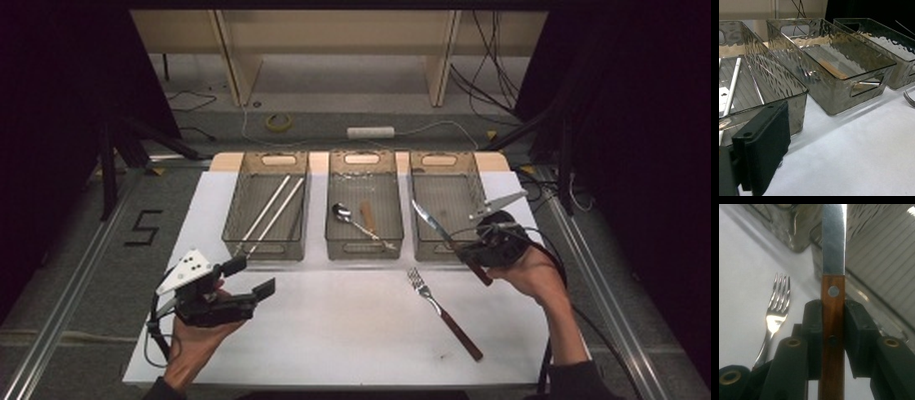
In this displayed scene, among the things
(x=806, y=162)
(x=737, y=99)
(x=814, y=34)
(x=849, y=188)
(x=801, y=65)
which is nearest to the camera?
(x=849, y=188)

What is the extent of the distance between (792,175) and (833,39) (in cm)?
35.7

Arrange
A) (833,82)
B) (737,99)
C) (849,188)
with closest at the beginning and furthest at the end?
(849,188), (833,82), (737,99)

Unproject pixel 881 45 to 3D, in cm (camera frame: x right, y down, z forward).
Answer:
(21.0, -17.1, 55.1)

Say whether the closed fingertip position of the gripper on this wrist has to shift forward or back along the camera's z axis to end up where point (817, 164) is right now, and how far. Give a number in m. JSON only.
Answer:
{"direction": "forward", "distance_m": 0.124}

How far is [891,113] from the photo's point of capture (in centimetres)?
32.7

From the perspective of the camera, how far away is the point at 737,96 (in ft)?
1.040

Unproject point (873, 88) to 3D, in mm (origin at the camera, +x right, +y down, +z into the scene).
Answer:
(107, -18, 327)

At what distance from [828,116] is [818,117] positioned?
1.7 cm

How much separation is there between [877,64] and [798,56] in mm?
165

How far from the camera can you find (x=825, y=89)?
28.8 centimetres

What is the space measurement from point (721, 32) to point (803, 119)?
0.258 metres

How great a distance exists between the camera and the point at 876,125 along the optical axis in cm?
30.0

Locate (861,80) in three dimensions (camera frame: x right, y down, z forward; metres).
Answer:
(0.073, -0.029, 0.283)

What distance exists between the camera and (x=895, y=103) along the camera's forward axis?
13.89 inches

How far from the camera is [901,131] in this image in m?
0.292

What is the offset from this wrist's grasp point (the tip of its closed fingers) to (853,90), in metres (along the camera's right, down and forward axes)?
(0.042, -0.022, 0.209)

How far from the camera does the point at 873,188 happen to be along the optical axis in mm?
215

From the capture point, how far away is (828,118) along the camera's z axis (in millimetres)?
301

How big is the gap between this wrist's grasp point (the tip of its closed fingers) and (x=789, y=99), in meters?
0.117

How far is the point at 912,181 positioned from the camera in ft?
0.733

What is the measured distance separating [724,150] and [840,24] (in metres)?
0.473

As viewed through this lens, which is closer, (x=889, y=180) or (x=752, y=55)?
(x=889, y=180)

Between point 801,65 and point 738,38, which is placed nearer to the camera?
point 801,65

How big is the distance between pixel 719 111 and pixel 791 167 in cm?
14.4

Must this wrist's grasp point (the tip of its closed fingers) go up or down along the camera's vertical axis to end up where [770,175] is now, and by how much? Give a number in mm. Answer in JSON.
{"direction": "down", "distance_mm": 25}

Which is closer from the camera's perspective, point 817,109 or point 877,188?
point 877,188
